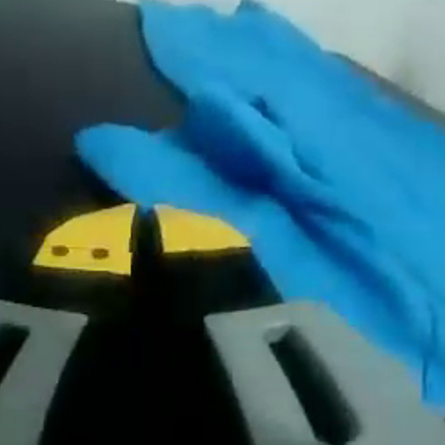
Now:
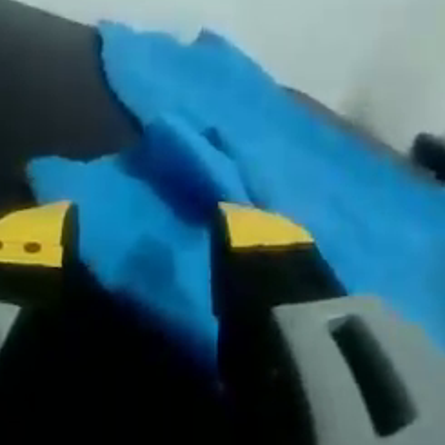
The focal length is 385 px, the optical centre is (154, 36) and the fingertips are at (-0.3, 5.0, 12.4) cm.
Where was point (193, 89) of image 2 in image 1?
[238, 61]
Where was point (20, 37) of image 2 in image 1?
[59, 19]
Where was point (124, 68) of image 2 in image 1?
[166, 43]
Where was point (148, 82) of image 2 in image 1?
[191, 56]
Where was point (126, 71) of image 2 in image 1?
[168, 46]
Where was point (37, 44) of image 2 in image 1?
[76, 25]
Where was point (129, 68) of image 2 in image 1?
[171, 42]
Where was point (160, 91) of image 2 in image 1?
[204, 64]
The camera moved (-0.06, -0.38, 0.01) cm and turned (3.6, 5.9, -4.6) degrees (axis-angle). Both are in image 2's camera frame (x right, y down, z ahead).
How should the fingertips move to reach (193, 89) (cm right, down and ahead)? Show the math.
In image 1: (238, 61)
Lens distortion: small
Without the rotation = (238, 61) rotated by (-3.6, -5.9, 4.6) degrees = (194, 90)
Disparity in x = 194 - 193 = 1 px, too small to triangulate
Depth ≈ 39.0 cm
Right of the camera = (x - centre x) * depth / focal length = (193 - 154) * 39.0 / 385 = 4.0 cm
Down from the camera = (y - centre y) * depth / focal length = (89 - 36) * 39.0 / 385 = 5.4 cm
Offset = (right, down, depth) - fingertips = (4.0, 5.4, 39.0) - (-0.3, 5.0, 12.4) = (4.3, 0.4, 26.6) cm
Between the fingers? no
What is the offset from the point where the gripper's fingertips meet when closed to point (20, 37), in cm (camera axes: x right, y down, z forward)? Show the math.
In image 1: (59, 19)
Lens distortion: small
Without the rotation = (59, 19) rotated by (-3.6, -5.9, 4.6) degrees = (17, 34)
Disparity in x = 17 - 20 = -3 px, too small to triangulate
Depth ≈ 35.8 cm
Right of the camera ≈ -12.9 cm
Down from the camera ≈ 0.1 cm
Offset = (right, down, depth) - fingertips = (-12.9, 0.1, 35.8) - (-0.3, 5.0, 12.4) = (-12.6, -4.9, 23.4) cm
Between the fingers? no
